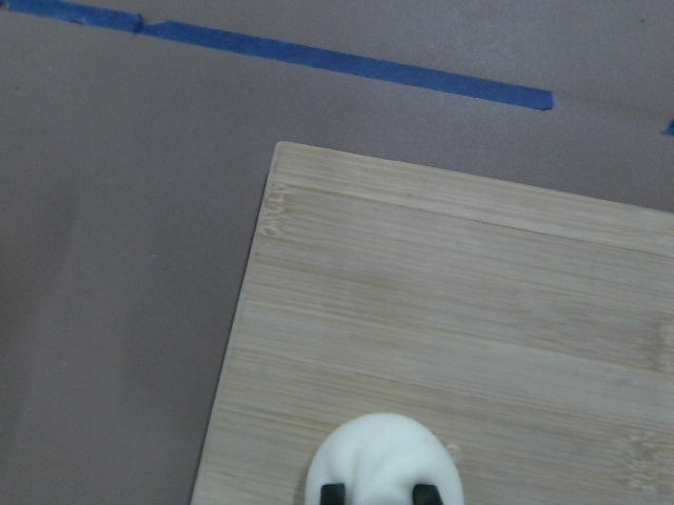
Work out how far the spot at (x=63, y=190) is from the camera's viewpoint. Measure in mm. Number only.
215
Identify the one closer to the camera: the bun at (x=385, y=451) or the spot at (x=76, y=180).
bun at (x=385, y=451)
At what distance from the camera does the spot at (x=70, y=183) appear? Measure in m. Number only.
0.215
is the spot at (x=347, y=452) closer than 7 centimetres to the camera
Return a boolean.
false
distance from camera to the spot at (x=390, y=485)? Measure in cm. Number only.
15.5
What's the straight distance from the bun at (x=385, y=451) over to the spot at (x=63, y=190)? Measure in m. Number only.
0.174
